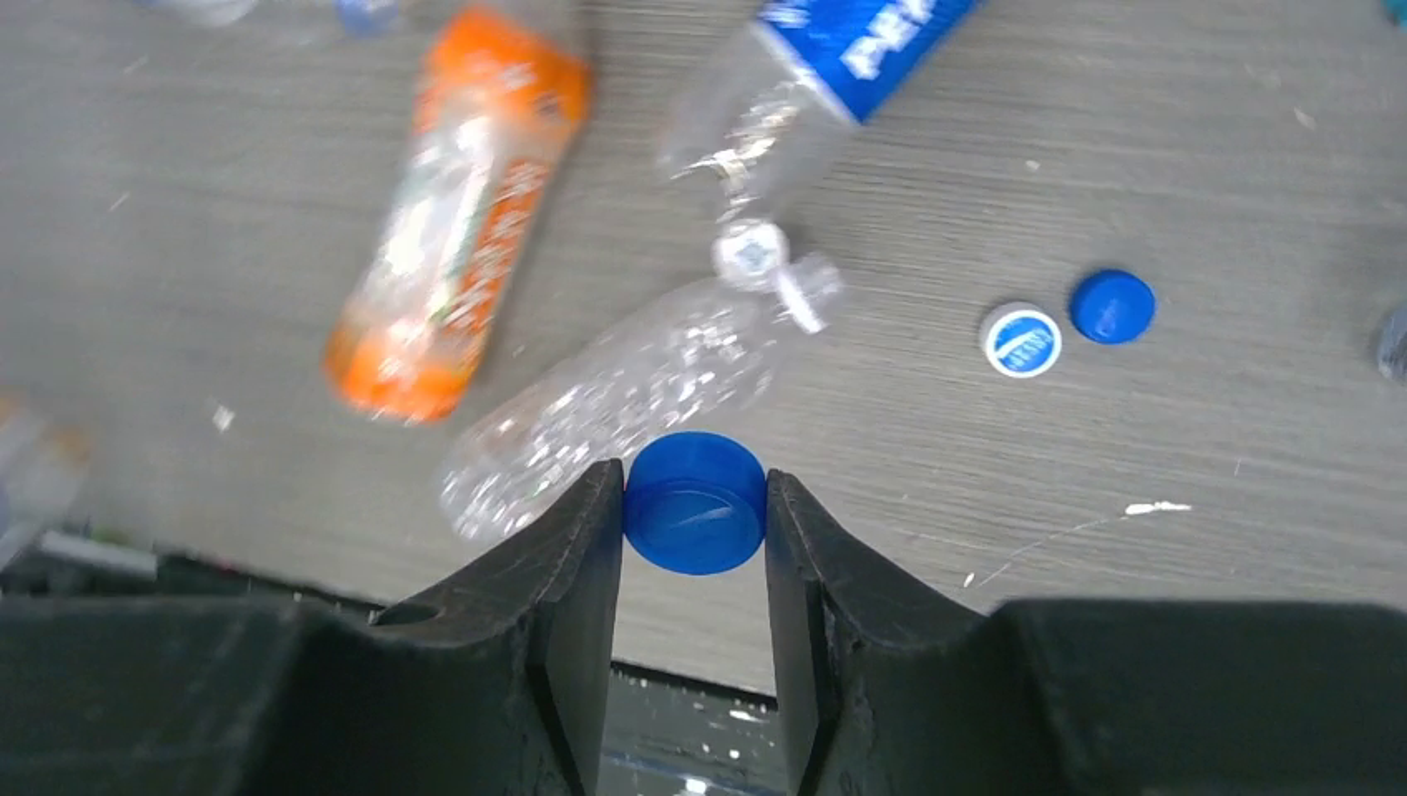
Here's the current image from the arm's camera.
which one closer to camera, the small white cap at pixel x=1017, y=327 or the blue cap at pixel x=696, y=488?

blue cap

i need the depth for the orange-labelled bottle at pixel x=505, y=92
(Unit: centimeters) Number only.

26.7

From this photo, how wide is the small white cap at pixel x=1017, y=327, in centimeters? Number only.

3.2

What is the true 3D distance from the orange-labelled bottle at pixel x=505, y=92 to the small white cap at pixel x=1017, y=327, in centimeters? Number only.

22.4

